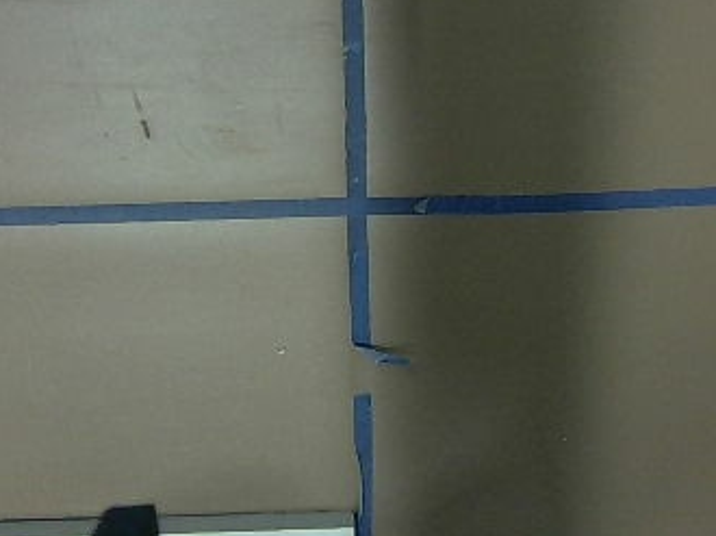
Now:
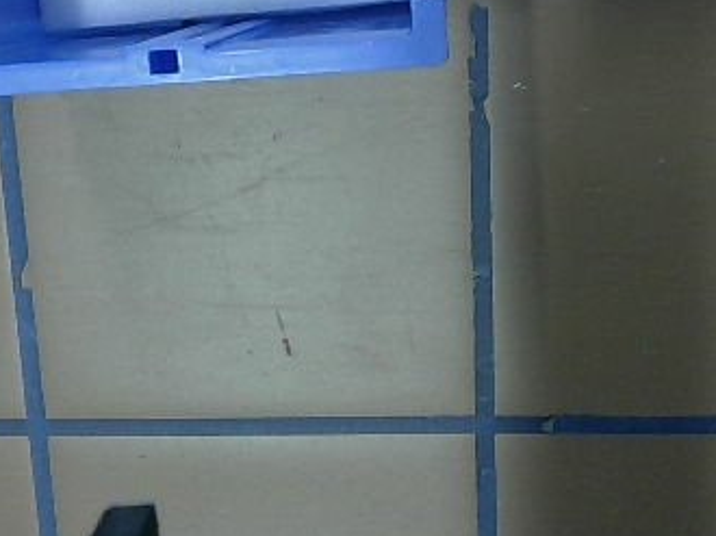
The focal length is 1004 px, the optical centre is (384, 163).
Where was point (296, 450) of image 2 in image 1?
[160, 237]
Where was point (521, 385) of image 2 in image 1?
[395, 165]
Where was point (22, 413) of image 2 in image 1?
out of view
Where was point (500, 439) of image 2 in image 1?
[372, 221]
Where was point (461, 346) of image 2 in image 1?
[331, 126]
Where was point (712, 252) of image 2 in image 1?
[592, 25]
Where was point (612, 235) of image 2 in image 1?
[490, 7]
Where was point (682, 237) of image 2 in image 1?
[562, 9]
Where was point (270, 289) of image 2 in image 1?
[124, 67]
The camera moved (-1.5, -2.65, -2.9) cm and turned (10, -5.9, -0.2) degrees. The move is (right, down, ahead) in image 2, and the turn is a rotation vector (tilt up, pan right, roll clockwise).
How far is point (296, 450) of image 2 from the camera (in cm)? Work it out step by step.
In image 1: (160, 237)
Lens distortion: small
Corrected for the turn = (160, 237) rotated by (-10, 5.9, 0.2) degrees = (261, 414)
Parallax in y = 414 - 450 = -36 px
Pixels from centre = 414 - 163 = 251 px
Depth = (focal length × move down - pixels from centre × move ahead) / parallax = (1004 × (-2.65) - 251 × (-2.9)) / (-36) = (-2660.6 - (-727.9)) / (-36) = -1932.7 / (-36) = 53.7 cm
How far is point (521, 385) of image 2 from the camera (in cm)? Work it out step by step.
In image 1: (395, 165)
Lens distortion: small
Corrected for the turn = (395, 165) rotated by (-10, 5.9, 0.2) degrees = (500, 343)
Parallax in y = 343 - 385 = -42 px
Pixels from centre = 343 - 163 = 180 px
Depth = (focal length × move down - pixels from centre × move ahead) / parallax = (1004 × (-2.65) - 180 × (-2.9)) / (-42) = (-2660.6 - (-522)) / (-42) = -2138.6 / (-42) = 50.9 cm
